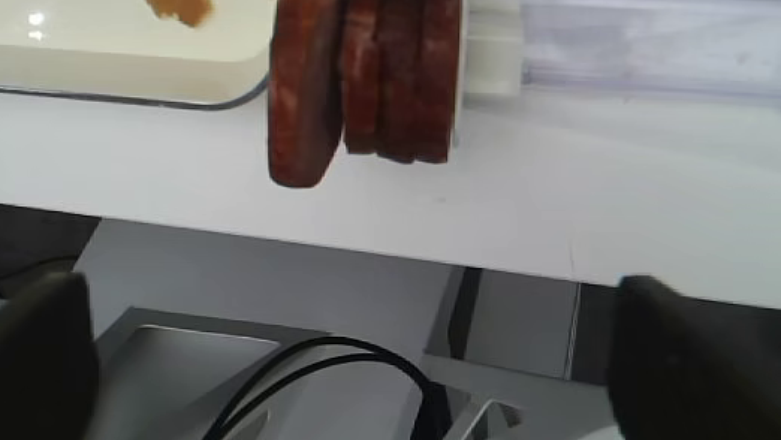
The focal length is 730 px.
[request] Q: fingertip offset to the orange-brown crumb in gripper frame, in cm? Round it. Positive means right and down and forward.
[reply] (-6, -2, 16)
